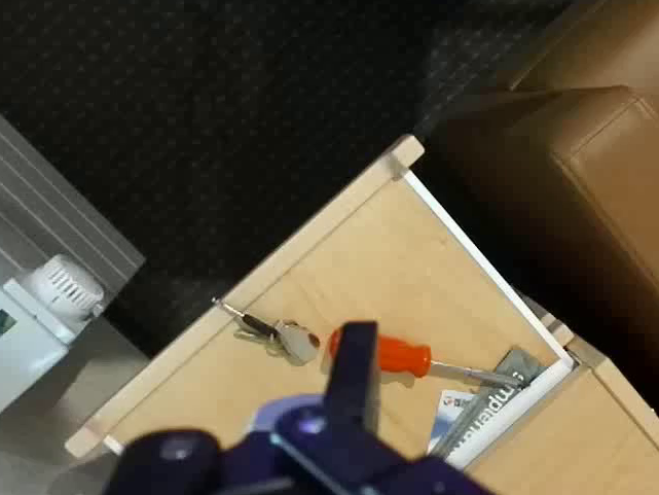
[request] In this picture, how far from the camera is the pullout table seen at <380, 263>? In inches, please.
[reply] 26.1 in.
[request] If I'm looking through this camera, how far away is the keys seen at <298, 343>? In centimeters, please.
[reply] 67.0 cm.
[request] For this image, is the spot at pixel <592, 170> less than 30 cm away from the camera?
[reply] Nope.
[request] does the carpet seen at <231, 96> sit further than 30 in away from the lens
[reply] Yep.
